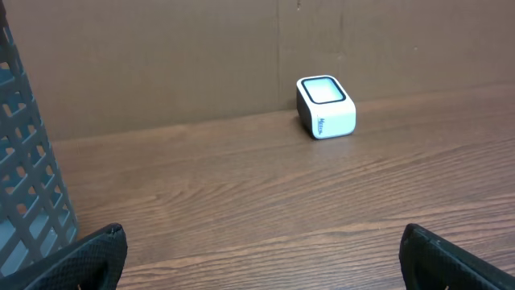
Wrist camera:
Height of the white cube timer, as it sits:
0.09 m
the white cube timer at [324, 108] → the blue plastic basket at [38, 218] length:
0.43 m
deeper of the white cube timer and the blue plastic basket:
the white cube timer
